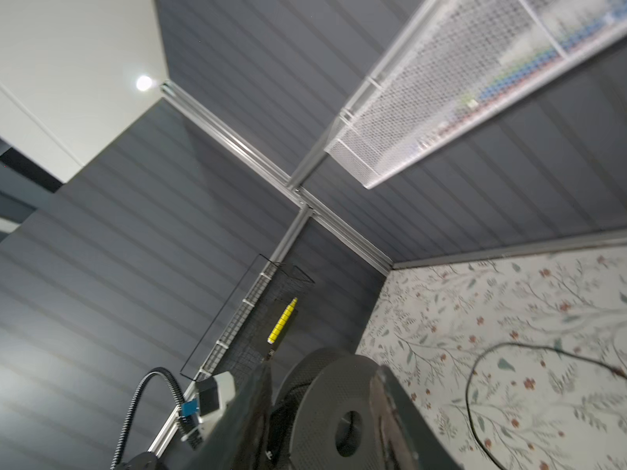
Q1. How far apart are the surface at (270,235) and the surface at (565,312) in real space, point to point (mm)? A rough figure will do.
A1. 725 millimetres

Q2. Can you tell how far the surface at (270,235) is from the camera (mm)? A rough figure will do.
A2. 873 millimetres

Q3. What is the depth value of the surface at (306,336) (mm)? A rough figure will do.
A3. 862 millimetres

Q4. Depth ordering question: the surface at (494,155) in front of the surface at (160,200) relative to the camera?
A4. Yep

Q5. Nearer to camera: the surface at (565,312), or the surface at (255,404)?
A5. The surface at (255,404)

Q6. So how far away from us is the surface at (83,207) in this picture (mm)? A rough figure will do.
A6. 705 millimetres

